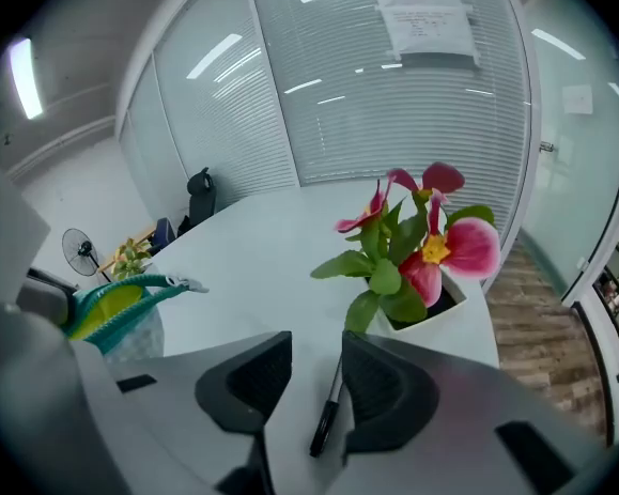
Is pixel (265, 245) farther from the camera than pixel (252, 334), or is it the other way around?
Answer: pixel (265, 245)
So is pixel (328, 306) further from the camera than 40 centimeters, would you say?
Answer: no
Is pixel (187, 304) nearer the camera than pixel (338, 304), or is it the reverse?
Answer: pixel (338, 304)
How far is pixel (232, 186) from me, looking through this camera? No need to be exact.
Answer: around 104 centimeters
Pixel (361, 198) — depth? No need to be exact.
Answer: around 48 centimeters
